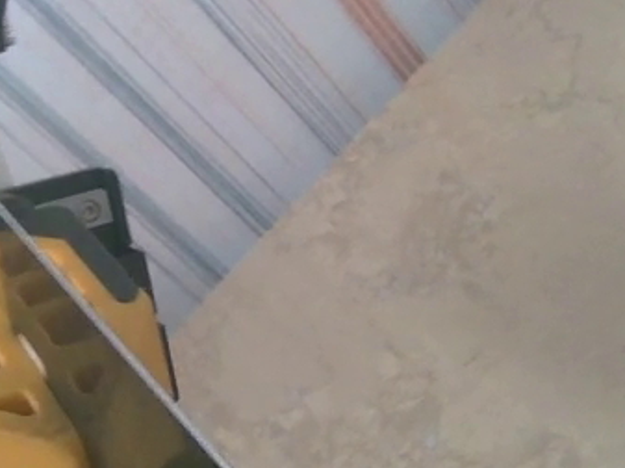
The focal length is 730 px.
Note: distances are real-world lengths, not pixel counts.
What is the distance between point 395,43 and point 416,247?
0.31 meters

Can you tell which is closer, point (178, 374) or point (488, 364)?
point (488, 364)

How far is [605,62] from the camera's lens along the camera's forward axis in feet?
1.80

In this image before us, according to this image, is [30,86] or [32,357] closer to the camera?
[32,357]

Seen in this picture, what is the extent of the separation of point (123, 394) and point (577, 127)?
1.580 feet

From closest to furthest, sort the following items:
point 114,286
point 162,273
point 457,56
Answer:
point 114,286
point 457,56
point 162,273

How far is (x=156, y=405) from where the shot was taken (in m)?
0.08

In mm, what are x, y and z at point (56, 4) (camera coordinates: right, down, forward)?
(-229, -206, 638)

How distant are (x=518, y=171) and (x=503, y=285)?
0.10 metres

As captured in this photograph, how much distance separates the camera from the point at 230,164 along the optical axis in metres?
0.75

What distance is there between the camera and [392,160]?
64.7 centimetres

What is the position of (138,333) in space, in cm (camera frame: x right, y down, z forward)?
(-3.1, 1.7, 12.5)

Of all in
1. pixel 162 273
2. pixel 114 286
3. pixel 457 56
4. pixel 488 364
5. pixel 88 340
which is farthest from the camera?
pixel 162 273

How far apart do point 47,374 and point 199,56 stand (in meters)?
0.63

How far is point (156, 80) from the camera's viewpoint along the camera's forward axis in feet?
2.28

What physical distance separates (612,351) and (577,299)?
4.3cm

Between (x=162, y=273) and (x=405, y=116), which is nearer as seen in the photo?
(x=405, y=116)

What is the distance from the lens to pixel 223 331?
64.3 cm

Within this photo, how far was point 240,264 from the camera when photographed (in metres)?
0.71

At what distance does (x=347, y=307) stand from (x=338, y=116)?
0.952 ft

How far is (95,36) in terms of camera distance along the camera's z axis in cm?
66.0

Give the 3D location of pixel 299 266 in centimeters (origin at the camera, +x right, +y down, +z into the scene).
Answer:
(-1.3, 2.8, 63.3)

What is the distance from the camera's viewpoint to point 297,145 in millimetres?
770
